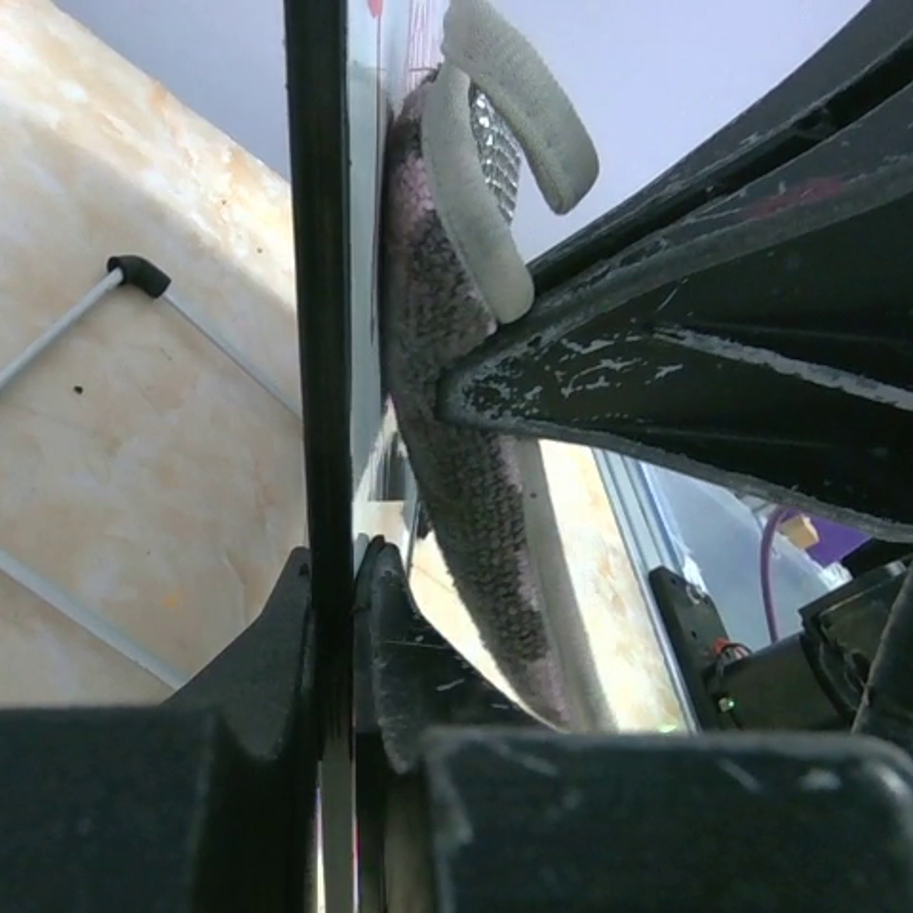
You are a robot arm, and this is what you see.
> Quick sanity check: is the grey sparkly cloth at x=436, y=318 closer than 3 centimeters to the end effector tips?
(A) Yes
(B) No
B
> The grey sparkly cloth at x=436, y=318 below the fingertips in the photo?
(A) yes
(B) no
B
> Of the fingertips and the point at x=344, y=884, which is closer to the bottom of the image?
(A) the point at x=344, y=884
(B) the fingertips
A
